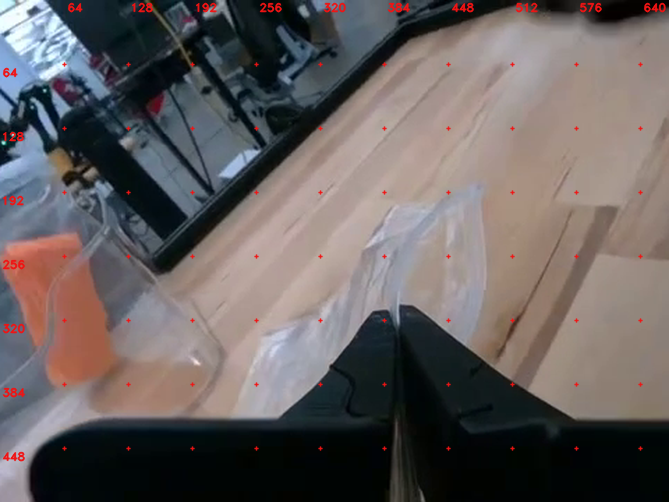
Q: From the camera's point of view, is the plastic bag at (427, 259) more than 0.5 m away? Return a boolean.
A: False
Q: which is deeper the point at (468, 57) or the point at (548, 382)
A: point at (468, 57)
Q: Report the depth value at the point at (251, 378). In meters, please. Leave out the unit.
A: 0.249
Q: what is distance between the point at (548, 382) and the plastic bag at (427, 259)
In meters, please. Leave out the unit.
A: 0.095
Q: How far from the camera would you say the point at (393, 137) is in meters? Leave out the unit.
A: 0.399
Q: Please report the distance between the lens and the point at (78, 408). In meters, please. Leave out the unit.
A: 0.337
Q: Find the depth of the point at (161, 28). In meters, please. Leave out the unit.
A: 2.513
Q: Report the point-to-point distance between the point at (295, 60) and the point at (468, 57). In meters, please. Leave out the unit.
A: 2.991
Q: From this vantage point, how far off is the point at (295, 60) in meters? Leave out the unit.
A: 3.184
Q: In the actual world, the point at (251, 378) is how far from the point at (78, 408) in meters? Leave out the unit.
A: 0.173
